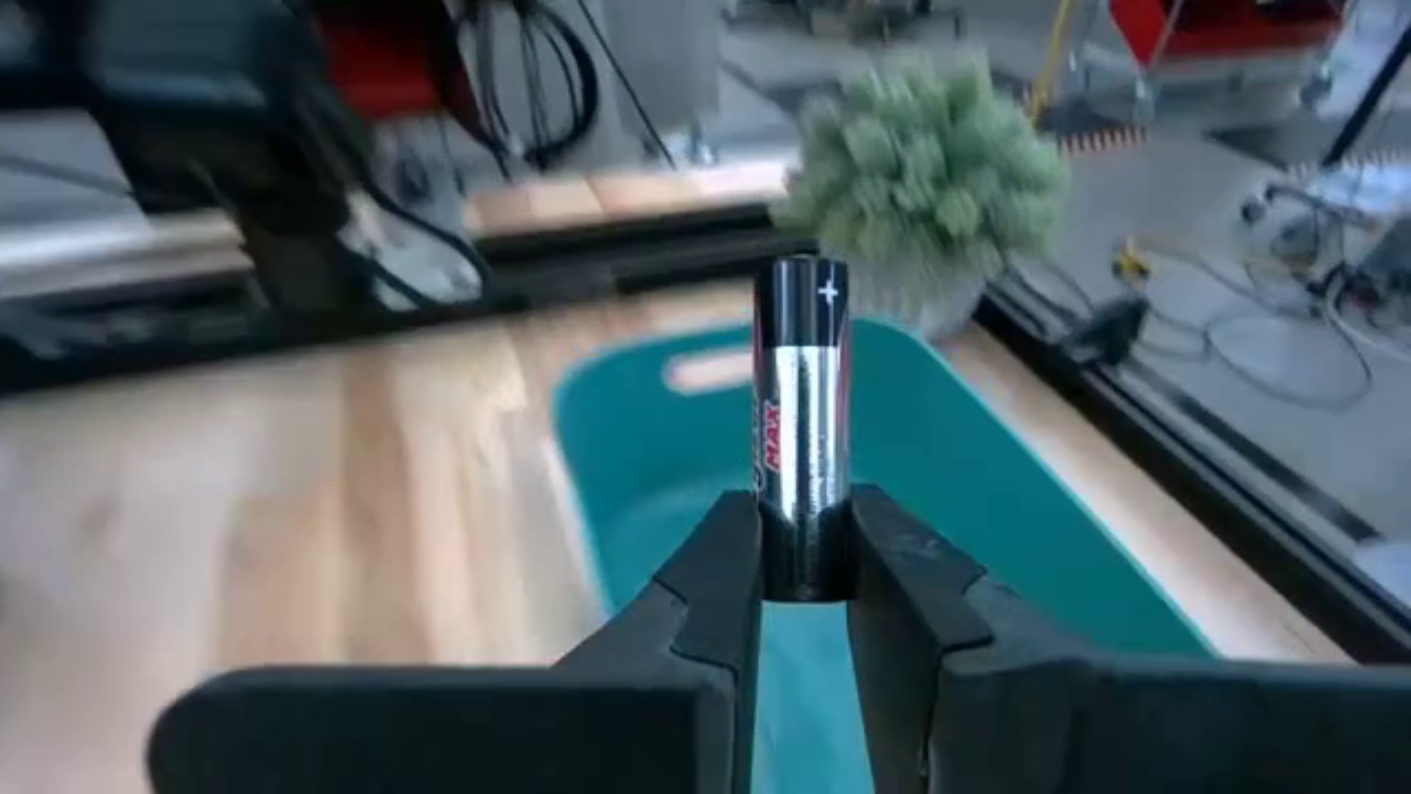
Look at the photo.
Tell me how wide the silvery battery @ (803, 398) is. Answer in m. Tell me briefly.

About 0.014 m.

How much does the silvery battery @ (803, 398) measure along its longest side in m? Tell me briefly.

It's about 0.051 m long.

